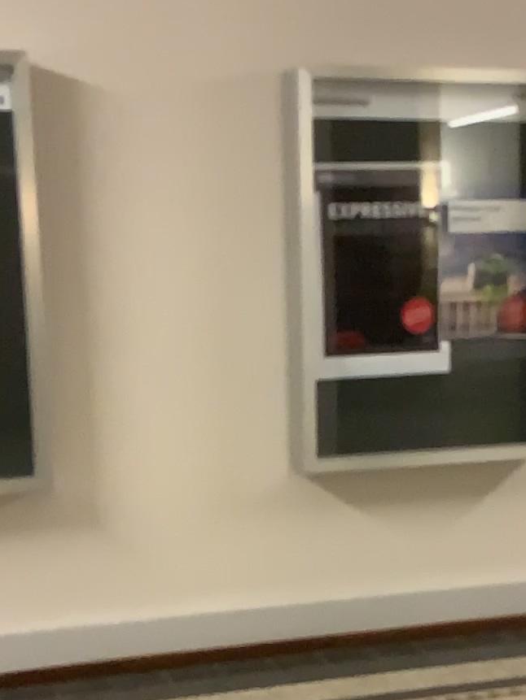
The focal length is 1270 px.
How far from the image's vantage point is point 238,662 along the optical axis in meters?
4.73

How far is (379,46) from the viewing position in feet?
16.1

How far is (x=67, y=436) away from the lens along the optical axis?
4.65 metres

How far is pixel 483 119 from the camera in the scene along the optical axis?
16.2 feet

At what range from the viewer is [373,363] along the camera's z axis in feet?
16.0

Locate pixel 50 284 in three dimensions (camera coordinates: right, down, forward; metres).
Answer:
(-0.76, -0.23, 4.60)

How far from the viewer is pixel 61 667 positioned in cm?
465

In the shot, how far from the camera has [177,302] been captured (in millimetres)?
4747

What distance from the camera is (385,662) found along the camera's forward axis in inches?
186

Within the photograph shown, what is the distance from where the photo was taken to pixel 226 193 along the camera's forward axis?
4781 mm

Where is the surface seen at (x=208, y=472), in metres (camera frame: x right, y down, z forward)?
(-0.21, 0.47, 4.83)

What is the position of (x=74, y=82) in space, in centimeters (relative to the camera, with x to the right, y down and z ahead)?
(-66, -93, 458)
